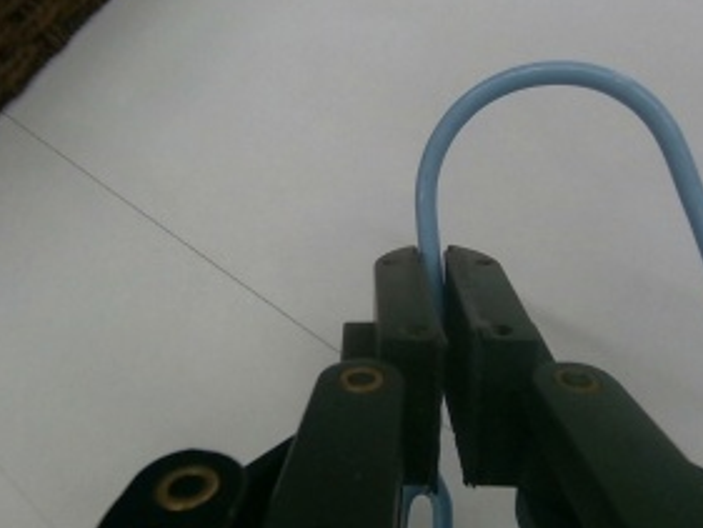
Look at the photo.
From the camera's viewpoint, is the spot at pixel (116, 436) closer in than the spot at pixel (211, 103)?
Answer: yes
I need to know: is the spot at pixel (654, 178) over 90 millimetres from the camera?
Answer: yes
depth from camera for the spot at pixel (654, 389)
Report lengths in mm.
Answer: 145
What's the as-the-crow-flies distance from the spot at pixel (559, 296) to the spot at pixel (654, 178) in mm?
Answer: 50
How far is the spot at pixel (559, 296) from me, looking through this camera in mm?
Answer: 160
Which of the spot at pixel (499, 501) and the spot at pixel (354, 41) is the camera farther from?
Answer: spot at pixel (354, 41)
